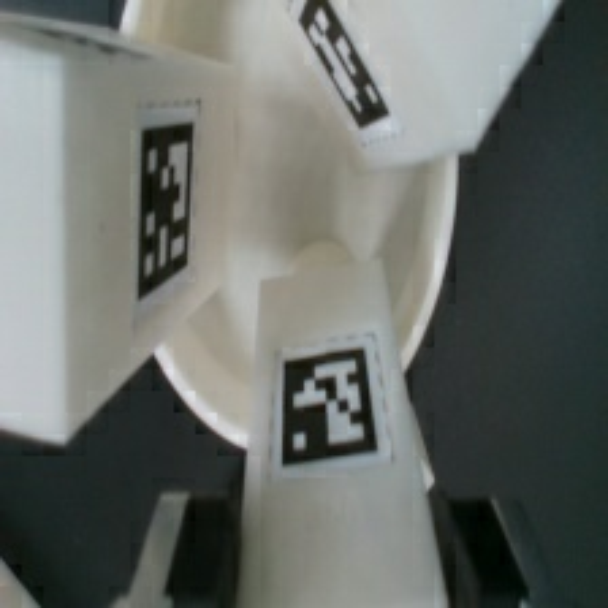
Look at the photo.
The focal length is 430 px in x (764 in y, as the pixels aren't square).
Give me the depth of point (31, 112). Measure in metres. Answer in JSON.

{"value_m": 0.061}

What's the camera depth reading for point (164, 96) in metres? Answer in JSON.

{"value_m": 0.088}

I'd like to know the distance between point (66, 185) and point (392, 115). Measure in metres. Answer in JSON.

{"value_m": 0.056}

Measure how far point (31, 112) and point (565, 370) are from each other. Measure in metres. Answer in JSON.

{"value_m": 0.179}

